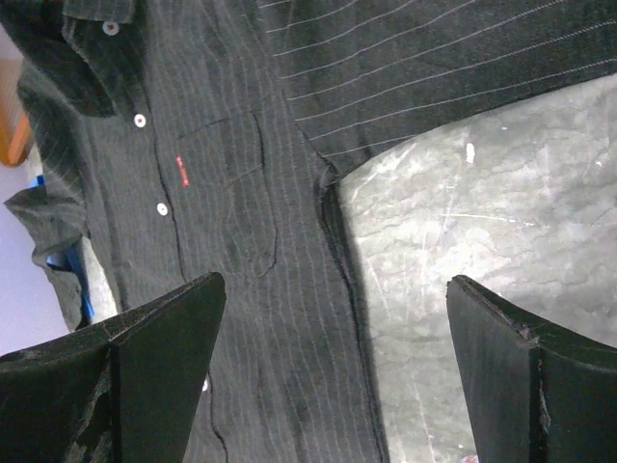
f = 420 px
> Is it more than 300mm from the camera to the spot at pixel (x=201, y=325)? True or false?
False.
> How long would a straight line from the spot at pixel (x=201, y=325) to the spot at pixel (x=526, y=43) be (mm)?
150
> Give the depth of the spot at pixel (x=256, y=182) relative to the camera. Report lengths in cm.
28.4
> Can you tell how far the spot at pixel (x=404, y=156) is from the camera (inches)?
7.9
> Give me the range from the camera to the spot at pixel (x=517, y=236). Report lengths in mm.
167
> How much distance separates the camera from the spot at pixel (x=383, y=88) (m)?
0.196
